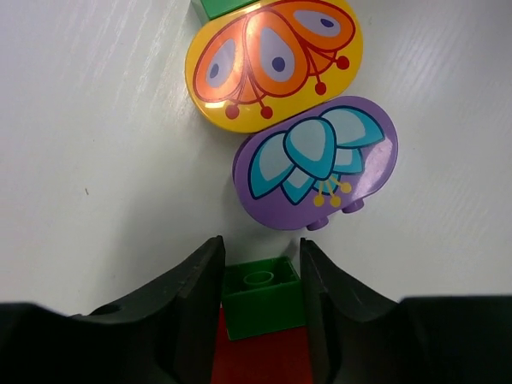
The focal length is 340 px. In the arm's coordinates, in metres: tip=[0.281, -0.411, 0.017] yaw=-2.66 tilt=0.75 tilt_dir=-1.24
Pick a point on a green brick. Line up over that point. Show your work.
Green brick: pixel (261, 290)
Going straight down, the gripper lands at: (260, 244)
Offset right in the picture ≈ -0.002 m
Offset up in the picture ≈ -0.011 m
Picture right, in the arm's axes = (cos(yaw), sin(yaw)) = (cos(-2.66), sin(-2.66)) = (-0.886, -0.463)
Picture up, in the arm's axes = (-sin(yaw), cos(yaw)) = (0.463, -0.886)
Move = offset right × picture right + offset up × picture up = -0.002 × (-0.886, -0.463) + (-0.011) × (0.463, -0.886) = (-0.003, 0.011) m
Target = tip + move = (0.281, -0.411) + (-0.003, 0.011) = (0.278, -0.400) m
Distance to move = √((-0.003)² + 0.011²) = 0.011 m
Already lined up (within 0.02 m)? 0.011 < 0.02, so yes
